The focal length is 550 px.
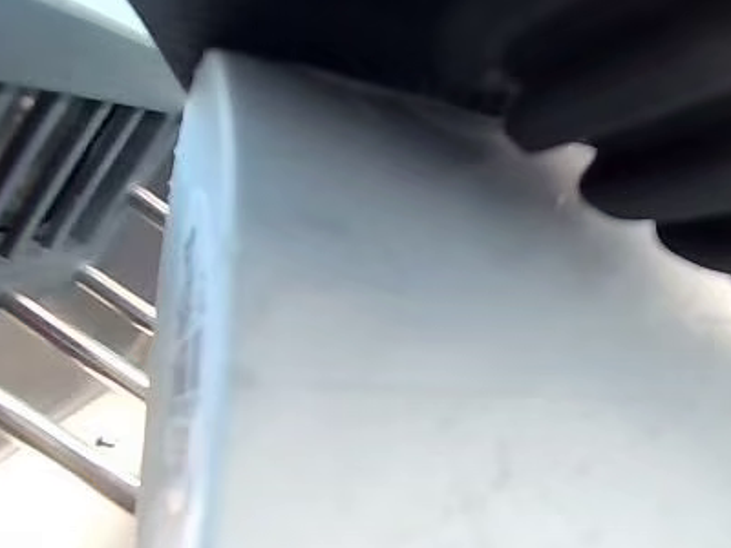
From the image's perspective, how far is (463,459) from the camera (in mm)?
58

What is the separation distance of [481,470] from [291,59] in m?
0.056

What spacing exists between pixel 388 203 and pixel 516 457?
0.104ft

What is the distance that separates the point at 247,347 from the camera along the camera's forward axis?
0.056 meters

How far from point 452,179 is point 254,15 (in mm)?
31

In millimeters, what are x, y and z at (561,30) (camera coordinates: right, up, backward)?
(20, 25, -54)

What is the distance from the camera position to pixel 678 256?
2.60 inches

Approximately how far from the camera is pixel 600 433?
6.3 cm

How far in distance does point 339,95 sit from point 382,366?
0.113 ft

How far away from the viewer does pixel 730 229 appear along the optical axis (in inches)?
2.31

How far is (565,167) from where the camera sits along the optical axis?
7.3 cm

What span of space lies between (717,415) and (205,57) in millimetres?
83

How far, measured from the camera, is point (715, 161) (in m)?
0.053

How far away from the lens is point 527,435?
60 millimetres

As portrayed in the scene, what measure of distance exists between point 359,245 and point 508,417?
25 mm

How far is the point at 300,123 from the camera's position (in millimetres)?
66

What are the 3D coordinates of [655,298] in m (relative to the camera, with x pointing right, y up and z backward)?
(0.039, -0.003, -0.070)

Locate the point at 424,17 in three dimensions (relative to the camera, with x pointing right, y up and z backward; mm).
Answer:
(7, 30, -63)
